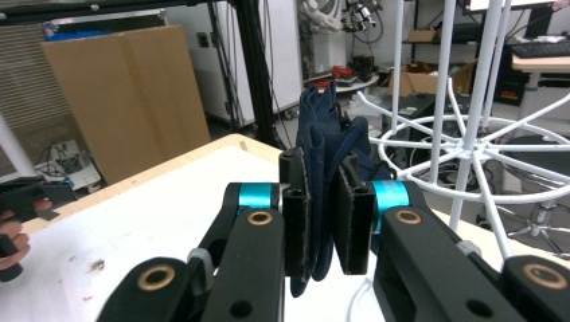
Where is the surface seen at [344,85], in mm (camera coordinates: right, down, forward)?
(601, -764, 2930)

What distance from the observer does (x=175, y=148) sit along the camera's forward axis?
2087 mm

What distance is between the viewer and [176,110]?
78.91 inches

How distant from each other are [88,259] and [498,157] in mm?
498

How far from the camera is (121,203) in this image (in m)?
0.538

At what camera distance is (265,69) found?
1.449m

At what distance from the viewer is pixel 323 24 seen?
2676mm

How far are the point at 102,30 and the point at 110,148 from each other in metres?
0.715

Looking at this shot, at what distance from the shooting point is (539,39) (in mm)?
1250

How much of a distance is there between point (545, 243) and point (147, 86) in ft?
7.036

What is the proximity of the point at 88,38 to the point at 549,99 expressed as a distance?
2.375 m

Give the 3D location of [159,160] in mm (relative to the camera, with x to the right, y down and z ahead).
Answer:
(-882, -5, 2044)

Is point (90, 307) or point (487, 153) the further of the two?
point (90, 307)

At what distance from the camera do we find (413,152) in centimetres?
158.9

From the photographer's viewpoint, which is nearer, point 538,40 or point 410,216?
point 410,216

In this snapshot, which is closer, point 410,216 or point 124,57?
point 410,216

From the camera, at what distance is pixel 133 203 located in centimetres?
53.3
